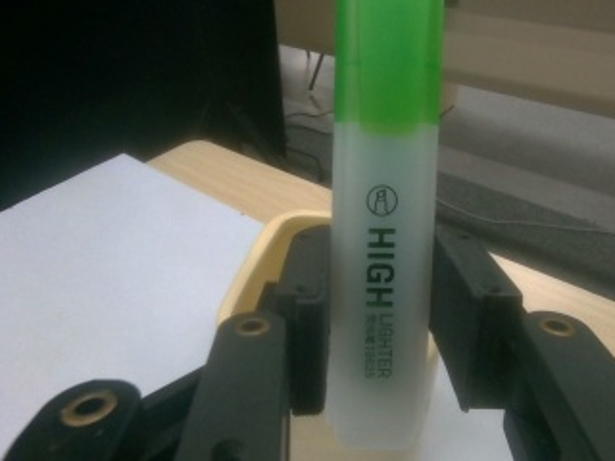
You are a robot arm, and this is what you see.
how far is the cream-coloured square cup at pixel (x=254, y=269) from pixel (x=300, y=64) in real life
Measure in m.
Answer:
It comes to 2.481 metres.
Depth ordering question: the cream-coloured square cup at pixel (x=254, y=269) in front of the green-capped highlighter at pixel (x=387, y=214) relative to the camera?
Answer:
No.
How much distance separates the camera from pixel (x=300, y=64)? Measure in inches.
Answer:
It's roughly 96.6 inches from the lens.
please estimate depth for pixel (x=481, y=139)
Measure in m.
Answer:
Roughly 1.830 metres from the viewpoint.
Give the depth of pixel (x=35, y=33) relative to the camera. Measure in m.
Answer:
Roughly 0.812 metres from the viewpoint.
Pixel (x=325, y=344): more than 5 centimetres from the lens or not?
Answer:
Yes.
